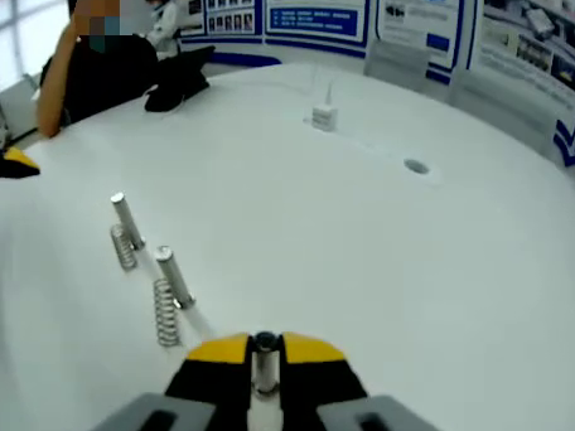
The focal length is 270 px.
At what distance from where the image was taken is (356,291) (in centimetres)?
20.0

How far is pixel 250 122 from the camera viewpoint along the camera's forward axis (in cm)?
44.3

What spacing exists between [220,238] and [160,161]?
0.597 feet

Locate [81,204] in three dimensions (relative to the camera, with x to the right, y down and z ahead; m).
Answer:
(-0.257, -0.012, 0.260)

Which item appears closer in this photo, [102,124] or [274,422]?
[274,422]

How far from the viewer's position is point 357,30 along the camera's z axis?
1.739 metres

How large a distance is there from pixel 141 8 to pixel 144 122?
3.923 m

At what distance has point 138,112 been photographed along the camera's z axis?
509 millimetres

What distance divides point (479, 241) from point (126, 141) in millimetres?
548

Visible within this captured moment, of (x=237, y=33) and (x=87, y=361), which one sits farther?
(x=237, y=33)

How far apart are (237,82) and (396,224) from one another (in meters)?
0.629

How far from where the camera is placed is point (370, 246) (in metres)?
0.238

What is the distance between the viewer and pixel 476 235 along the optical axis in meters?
0.255

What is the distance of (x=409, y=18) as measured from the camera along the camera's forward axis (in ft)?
4.574

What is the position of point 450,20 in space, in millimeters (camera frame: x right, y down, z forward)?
(1166, -1317, 1193)

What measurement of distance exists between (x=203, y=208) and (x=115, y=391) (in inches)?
7.69

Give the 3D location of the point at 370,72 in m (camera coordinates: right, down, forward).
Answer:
(0.610, -1.016, 1.644)

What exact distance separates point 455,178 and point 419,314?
26.3cm

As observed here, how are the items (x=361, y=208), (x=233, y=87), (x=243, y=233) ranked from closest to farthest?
1. (x=243, y=233)
2. (x=361, y=208)
3. (x=233, y=87)

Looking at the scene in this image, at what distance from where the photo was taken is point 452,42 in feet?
4.224

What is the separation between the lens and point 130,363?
13.9 centimetres

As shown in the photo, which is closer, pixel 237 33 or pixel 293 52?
pixel 293 52

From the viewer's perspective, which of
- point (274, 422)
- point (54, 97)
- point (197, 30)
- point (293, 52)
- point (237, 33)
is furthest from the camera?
point (197, 30)
